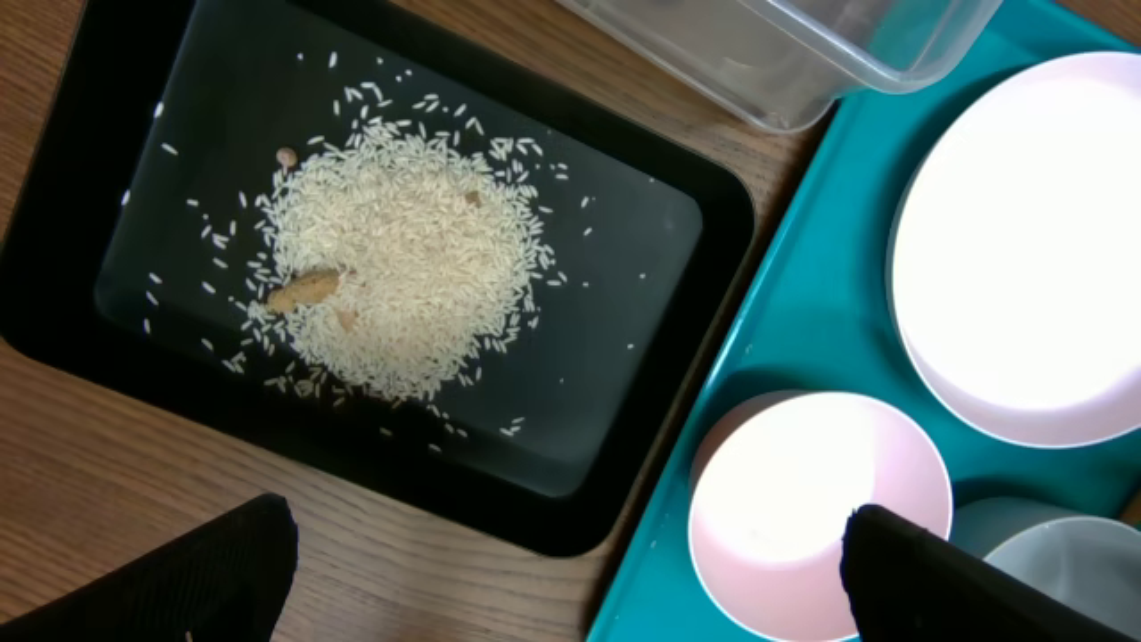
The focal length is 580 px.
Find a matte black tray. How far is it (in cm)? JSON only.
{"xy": [589, 377], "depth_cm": 28.7}
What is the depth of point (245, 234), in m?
0.264
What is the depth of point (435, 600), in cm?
30.1
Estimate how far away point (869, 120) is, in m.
0.277
